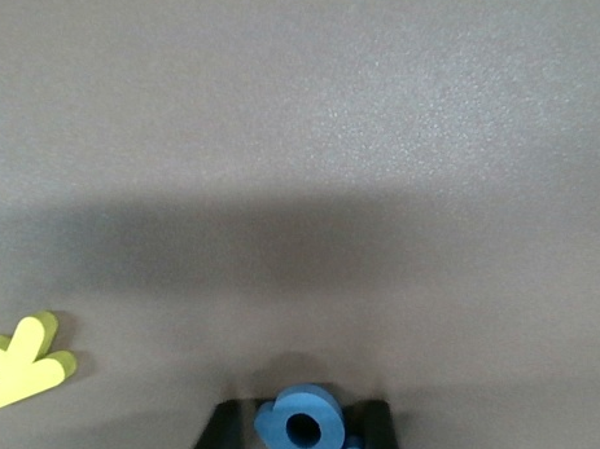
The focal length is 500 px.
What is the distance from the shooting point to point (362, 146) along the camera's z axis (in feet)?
0.469

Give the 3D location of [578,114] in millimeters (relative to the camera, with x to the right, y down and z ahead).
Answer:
(79, -31, 138)

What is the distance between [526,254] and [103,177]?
0.125 metres

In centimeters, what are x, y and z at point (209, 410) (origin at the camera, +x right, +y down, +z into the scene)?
(-2.8, 5.7, 15.3)

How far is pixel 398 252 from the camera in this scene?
0.475 ft

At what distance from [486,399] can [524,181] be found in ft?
0.218

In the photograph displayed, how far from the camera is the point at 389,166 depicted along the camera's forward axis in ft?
0.469

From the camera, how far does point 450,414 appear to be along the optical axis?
147mm

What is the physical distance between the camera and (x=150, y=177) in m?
0.148

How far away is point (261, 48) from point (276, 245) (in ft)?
0.181

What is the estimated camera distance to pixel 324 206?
0.145 meters

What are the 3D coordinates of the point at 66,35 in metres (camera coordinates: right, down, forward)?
(-0.065, -0.052, 0.147)

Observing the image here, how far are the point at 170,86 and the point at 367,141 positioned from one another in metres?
0.058

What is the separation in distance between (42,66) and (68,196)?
0.120 feet

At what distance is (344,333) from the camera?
148 mm

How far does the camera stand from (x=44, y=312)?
0.153 meters

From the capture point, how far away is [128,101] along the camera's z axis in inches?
5.79

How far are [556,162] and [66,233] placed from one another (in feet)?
0.471
